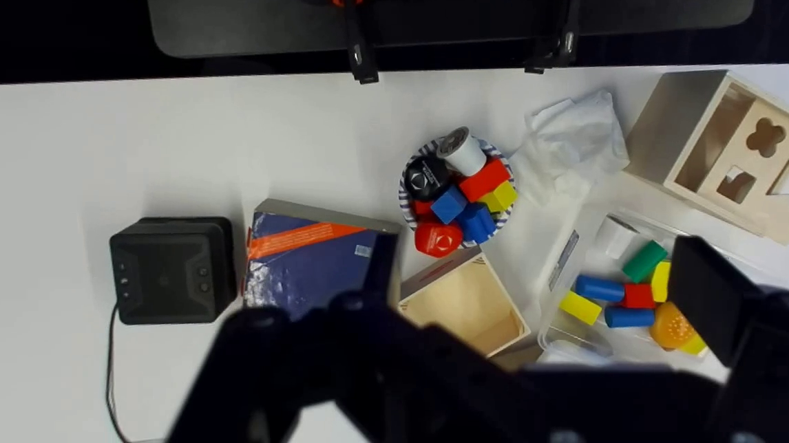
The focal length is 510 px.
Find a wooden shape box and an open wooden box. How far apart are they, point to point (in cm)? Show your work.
Wooden shape box: at (739, 153), depth ≈ 56.8 cm
Open wooden box: at (469, 299), depth ≈ 72.1 cm
Offset across the image ≈ 35.2 cm
Depth offset = 72.1 - 56.8 = 15.3 cm
Total distance = sqrt(offset across the image^2 + depth offset^2) = sqrt(35.2^2 + 15.3^2) = 38.4 cm
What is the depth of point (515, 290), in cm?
72.7
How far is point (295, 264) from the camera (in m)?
0.637
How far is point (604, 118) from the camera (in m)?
0.634
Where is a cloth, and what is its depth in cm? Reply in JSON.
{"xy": [576, 137], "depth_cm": 62.9}
